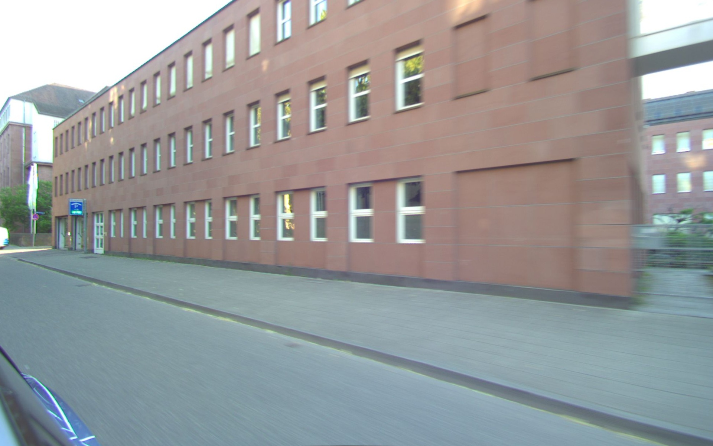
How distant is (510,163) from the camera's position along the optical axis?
7.10 m

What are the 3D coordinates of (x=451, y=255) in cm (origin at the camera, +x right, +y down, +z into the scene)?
(212, 68, 780)

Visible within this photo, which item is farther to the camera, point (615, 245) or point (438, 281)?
point (438, 281)

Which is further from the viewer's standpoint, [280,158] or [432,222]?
[280,158]

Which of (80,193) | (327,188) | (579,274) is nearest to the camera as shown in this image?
(579,274)

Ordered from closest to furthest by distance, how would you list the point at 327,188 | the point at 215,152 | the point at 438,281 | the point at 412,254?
the point at 438,281 → the point at 412,254 → the point at 327,188 → the point at 215,152

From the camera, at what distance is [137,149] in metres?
18.7

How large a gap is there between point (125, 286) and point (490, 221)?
30.4 ft

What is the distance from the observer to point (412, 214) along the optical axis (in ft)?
28.3

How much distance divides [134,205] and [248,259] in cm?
986

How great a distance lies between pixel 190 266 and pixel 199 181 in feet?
10.8

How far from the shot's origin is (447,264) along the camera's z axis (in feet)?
25.8

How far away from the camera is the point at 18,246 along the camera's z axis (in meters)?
35.2

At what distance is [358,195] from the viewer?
10059 millimetres

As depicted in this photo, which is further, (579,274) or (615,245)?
(579,274)

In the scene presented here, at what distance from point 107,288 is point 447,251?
9193 mm

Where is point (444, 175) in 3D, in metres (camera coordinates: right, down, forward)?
(2.00, -0.95, 7.90)

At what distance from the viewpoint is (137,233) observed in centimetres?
1872

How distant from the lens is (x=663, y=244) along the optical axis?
19.4 ft

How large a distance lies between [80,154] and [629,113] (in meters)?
29.5

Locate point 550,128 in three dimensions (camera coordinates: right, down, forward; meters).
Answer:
(3.56, -1.61, 6.61)

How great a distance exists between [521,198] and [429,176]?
6.42ft

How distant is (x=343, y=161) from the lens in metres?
9.72
